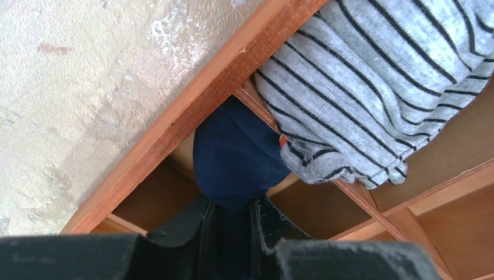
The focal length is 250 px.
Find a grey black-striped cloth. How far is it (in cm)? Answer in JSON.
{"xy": [373, 76], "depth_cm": 7.1}
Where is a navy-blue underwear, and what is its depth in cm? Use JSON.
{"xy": [235, 157], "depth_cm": 9.7}
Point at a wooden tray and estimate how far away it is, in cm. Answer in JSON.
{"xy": [192, 110], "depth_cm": 7.7}
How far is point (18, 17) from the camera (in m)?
0.109
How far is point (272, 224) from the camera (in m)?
0.080
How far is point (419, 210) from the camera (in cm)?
16.4
